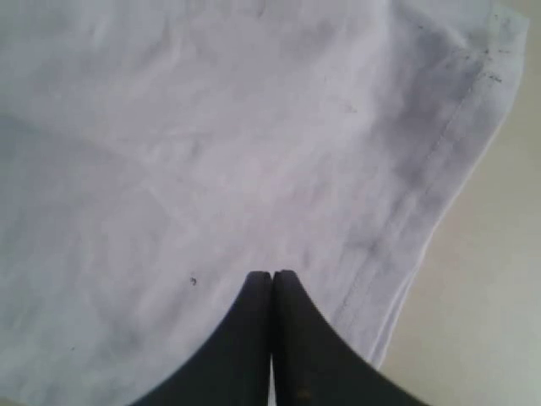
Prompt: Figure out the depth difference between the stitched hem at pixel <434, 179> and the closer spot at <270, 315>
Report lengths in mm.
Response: roughly 114 mm

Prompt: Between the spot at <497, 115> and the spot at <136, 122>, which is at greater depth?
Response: the spot at <497, 115>

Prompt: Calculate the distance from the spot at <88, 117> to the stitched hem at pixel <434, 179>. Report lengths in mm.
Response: roughly 163 mm

